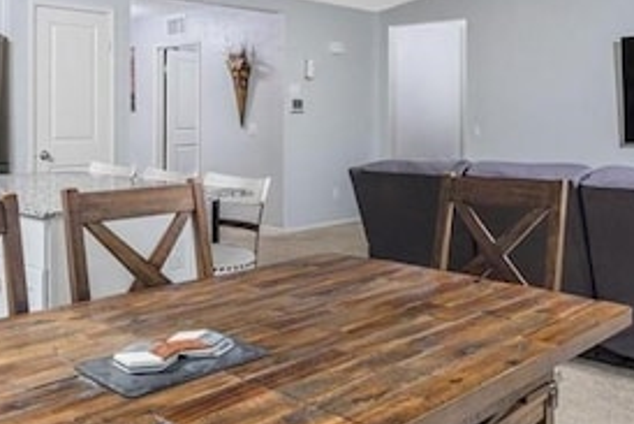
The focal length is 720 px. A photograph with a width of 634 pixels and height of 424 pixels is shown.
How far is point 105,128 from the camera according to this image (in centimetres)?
588

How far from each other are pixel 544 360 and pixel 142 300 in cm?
96

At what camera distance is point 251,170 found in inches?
311

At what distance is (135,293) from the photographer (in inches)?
75.4

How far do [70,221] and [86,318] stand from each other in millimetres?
410

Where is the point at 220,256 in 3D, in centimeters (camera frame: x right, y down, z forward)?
(-47, 21, 359)

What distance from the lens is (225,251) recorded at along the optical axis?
3683mm

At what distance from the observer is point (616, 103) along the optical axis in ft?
21.2

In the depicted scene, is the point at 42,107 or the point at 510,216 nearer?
the point at 510,216

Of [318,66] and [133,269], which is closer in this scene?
[133,269]

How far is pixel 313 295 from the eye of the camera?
1836 millimetres

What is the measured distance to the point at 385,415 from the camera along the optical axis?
3.67ft

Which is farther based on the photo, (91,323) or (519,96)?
(519,96)

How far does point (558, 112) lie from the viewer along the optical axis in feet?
22.4

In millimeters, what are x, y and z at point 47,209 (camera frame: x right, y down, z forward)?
(-979, -16, 2656)

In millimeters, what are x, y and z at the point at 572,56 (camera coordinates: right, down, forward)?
(2435, -1484, 6701)

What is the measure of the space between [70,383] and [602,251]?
2.57 metres

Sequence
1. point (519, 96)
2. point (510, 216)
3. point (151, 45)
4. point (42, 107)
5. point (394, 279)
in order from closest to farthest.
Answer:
1. point (394, 279)
2. point (510, 216)
3. point (42, 107)
4. point (519, 96)
5. point (151, 45)

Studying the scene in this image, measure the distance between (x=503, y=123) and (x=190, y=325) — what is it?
6146 millimetres

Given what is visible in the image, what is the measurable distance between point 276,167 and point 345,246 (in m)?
1.33

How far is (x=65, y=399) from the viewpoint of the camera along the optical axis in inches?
46.7

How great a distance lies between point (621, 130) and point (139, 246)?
16.2ft

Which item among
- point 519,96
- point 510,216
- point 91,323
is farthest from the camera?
point 519,96
